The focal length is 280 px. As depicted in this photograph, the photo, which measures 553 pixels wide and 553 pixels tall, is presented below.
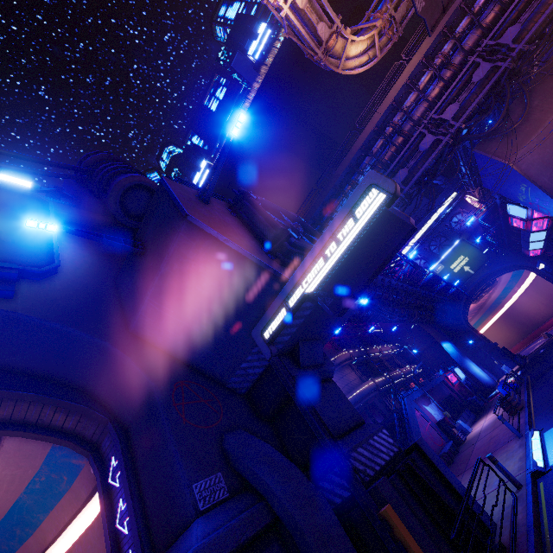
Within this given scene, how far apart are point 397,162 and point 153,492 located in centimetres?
2390

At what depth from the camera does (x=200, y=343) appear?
392 inches

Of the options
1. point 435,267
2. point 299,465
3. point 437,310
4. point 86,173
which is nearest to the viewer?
point 299,465

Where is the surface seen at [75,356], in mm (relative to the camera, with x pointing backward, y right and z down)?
(-9367, -6806, 2708)

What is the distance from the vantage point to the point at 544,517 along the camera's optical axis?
7254 mm

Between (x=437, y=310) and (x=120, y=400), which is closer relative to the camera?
(x=120, y=400)

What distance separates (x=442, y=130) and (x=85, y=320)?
24.0 m

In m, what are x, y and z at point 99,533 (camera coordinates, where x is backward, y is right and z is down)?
(-10.97, -7.01, 10.20)

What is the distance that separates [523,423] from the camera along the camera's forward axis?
14594mm

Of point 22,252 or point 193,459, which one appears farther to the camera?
point 22,252

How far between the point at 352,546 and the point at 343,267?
654 cm

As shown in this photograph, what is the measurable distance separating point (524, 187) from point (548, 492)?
21342mm

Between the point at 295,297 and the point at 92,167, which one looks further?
the point at 92,167

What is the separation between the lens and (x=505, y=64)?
17.4m

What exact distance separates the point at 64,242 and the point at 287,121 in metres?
71.6

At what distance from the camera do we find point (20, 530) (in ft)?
42.3

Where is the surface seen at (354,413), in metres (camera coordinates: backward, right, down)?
(-10.09, 2.85, 5.00)

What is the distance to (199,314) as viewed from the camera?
9.52 meters

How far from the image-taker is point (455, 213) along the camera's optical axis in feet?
169

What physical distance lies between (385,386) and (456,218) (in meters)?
35.3

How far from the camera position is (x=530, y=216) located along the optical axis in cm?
2656

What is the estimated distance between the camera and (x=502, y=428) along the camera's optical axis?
16.8 m

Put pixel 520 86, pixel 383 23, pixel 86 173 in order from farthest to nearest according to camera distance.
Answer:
pixel 383 23, pixel 520 86, pixel 86 173
